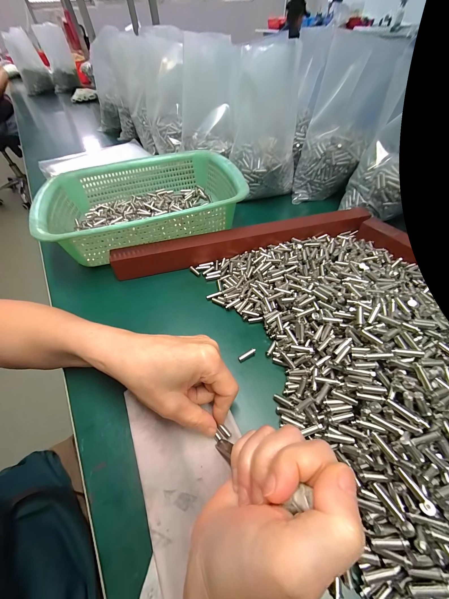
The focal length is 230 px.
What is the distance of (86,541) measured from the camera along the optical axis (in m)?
0.260

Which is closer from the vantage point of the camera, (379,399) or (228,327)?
(379,399)

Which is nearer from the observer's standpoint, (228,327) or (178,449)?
(178,449)

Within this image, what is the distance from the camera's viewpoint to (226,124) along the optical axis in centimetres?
47.3

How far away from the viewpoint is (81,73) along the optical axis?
1158mm

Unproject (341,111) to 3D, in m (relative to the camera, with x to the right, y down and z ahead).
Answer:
(0.179, -0.288, 0.346)

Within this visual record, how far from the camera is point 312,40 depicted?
1.274ft

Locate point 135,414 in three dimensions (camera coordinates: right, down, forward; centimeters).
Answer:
(-8.3, 10.8, 21.2)

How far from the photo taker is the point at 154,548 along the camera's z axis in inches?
6.17

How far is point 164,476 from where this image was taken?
18.4 centimetres

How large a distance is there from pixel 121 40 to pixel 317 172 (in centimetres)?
56.3

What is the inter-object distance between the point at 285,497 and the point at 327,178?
1.543 feet

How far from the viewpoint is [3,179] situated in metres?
1.998

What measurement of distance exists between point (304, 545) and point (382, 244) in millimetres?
359

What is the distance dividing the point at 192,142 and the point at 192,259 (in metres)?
0.291

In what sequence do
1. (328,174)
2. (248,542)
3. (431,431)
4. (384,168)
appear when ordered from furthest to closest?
(328,174) → (384,168) → (431,431) → (248,542)

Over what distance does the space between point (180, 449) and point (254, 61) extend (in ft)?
1.766

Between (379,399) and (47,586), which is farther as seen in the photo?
(47,586)

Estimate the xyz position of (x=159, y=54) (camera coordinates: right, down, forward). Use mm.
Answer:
(-160, -598, 552)

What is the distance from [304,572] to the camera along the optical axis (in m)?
0.084

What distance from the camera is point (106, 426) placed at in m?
0.209

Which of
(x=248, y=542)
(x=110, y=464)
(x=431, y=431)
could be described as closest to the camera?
(x=248, y=542)

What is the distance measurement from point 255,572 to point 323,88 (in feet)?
1.912
